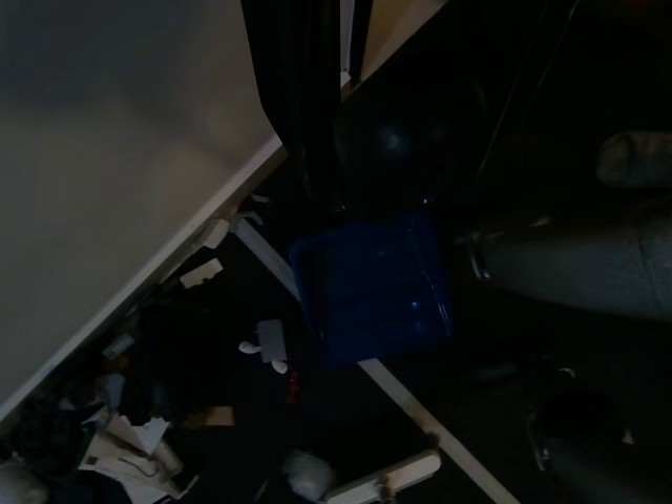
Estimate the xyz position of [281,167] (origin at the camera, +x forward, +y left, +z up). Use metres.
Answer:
(0.854, 0.115, 0.185)

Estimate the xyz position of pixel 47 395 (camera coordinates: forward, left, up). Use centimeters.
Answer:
(83.3, 58.8, -27.9)

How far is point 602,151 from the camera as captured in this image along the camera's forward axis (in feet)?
2.634

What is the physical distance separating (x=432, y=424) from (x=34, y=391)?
2.630 ft

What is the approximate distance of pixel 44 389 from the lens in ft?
2.710

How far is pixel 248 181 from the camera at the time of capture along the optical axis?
0.780m

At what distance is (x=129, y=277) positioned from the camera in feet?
2.450

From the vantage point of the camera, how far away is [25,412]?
2.730 ft

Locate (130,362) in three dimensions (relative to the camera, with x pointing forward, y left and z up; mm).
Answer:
(833, 418, -212)

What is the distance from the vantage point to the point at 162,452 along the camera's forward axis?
0.853 metres

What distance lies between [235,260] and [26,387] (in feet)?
1.530

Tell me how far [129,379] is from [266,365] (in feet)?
0.895

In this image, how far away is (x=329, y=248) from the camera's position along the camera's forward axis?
84.9cm

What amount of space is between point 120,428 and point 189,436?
0.452 feet

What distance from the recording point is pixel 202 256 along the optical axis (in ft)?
2.768

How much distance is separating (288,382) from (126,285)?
0.365m

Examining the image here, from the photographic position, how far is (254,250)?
2.752 feet

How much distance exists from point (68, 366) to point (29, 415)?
13.6cm
